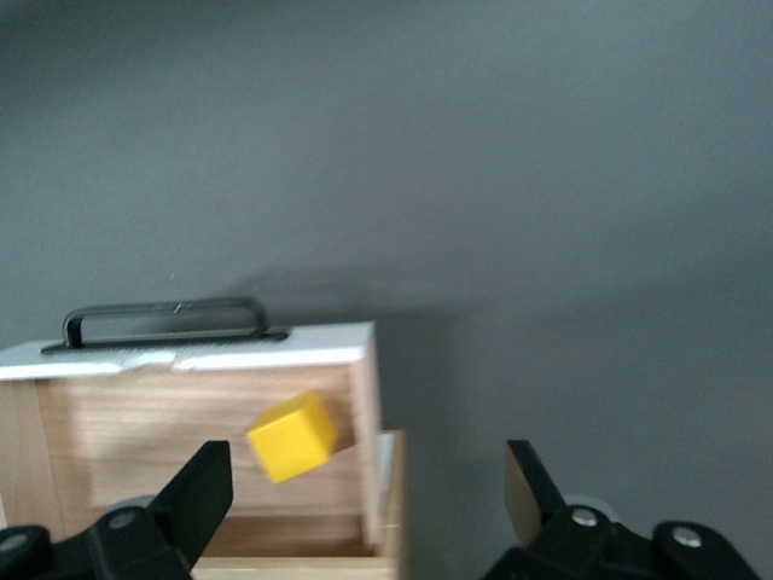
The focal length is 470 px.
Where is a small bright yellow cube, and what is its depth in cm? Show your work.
Location: (294, 435)
Endpoints: (256, 456), (329, 419)
Span in pixels = sqrt((329 - 256)^2 + (456 - 419)^2) = 82 px
True span ≈ 6.9 cm
Distance from the camera = focal length * true span / span in pixels = 470 * 6.9 / 82 = 39.5 cm
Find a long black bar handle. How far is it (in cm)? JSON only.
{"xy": [76, 341], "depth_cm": 42.1}
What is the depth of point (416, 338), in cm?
51.6
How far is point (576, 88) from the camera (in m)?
0.457
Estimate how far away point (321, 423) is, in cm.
41.2
